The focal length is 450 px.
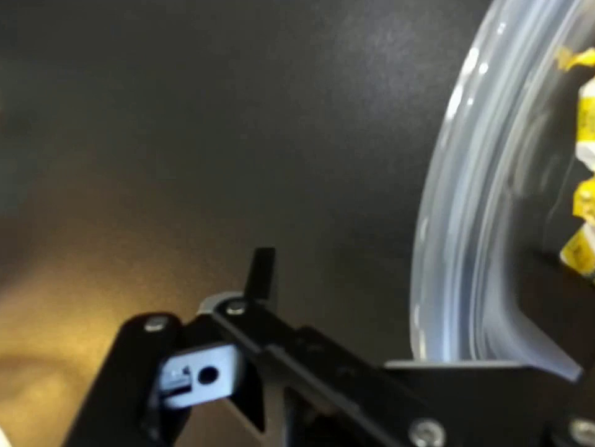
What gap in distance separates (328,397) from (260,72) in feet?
0.51

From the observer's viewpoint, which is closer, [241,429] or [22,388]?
[241,429]

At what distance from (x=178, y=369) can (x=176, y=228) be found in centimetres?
13.6

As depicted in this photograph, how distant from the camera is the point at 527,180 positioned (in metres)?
0.15

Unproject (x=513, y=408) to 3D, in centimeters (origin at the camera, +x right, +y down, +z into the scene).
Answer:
(4.0, 3.5, 8.3)

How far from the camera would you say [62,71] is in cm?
25.5

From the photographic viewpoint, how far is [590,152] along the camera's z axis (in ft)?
0.45

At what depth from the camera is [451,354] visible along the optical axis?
170 mm

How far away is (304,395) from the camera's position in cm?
8.7

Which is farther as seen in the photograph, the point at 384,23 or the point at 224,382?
the point at 384,23

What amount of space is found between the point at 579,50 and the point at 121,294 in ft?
0.80

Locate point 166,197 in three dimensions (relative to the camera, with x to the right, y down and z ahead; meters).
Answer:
(-0.067, -0.013, 0.235)

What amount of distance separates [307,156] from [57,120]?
0.16 m

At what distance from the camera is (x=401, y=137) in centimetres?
17.5

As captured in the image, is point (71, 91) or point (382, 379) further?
point (71, 91)

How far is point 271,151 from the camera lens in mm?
203

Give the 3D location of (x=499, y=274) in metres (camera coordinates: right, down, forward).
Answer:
(0.073, 0.018, 0.161)

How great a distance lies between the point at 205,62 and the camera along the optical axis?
21.2cm

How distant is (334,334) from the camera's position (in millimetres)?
203

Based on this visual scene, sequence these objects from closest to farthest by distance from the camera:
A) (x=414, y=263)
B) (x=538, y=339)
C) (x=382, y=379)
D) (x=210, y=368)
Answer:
(x=382, y=379)
(x=210, y=368)
(x=538, y=339)
(x=414, y=263)

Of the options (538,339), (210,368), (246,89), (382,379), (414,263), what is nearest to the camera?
(382,379)

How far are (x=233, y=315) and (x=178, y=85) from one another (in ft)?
0.48

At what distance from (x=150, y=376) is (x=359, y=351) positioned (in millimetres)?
124
